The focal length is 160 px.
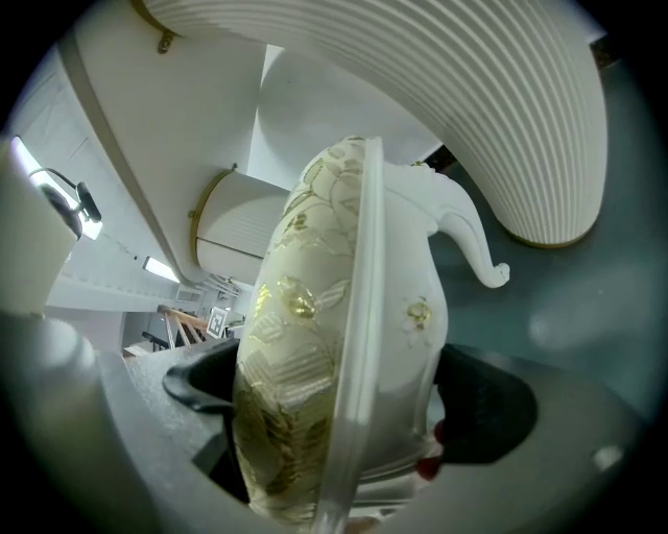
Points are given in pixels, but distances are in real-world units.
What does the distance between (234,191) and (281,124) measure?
0.41 metres

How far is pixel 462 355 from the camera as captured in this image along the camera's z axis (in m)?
0.06

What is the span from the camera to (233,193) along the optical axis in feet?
1.35

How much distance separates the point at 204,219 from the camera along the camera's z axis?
1.288 feet

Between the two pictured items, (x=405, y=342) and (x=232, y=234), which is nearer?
(x=405, y=342)

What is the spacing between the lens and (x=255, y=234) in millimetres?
438

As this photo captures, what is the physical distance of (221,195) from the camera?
0.40 m

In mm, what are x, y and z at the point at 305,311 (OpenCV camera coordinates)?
(-12, 19, 65)

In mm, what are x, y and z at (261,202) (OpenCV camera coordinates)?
(-222, -192, 436)

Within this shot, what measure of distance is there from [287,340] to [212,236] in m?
0.50

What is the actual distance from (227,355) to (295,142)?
0.81 metres

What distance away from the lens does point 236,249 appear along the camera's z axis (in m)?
0.44

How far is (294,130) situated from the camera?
21.97 inches

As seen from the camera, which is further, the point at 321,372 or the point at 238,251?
the point at 238,251

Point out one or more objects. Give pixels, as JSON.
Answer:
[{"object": "curled white stool leg", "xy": [475, 245]}]

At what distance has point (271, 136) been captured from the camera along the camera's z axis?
563mm

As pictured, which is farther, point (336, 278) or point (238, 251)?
point (238, 251)

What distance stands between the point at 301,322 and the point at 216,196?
0.53 m
